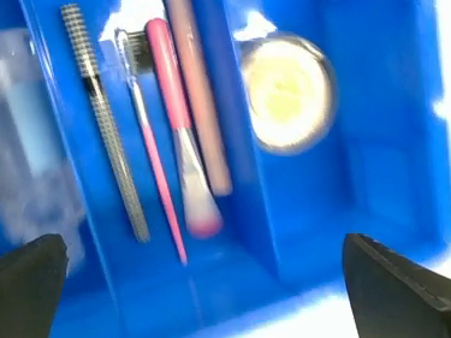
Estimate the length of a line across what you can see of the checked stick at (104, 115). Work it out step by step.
Actual span: about 13.0 cm
Edge pixels: (68, 4), (146, 241)
Span in the image = sqrt((146 - 68)^2 + (241 - 4)^2) = 250 px
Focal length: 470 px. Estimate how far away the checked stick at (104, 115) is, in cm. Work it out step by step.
Distance = focal length * actual span / span in the image = 470 * 13.0 / 250 = 24.4 cm
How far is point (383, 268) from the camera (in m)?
0.11
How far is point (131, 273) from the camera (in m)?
0.27
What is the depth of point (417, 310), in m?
0.09
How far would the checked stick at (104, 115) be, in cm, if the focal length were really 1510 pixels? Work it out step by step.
Distance = focal length * actual span / span in the image = 1510 * 13.0 / 250 = 78.5 cm
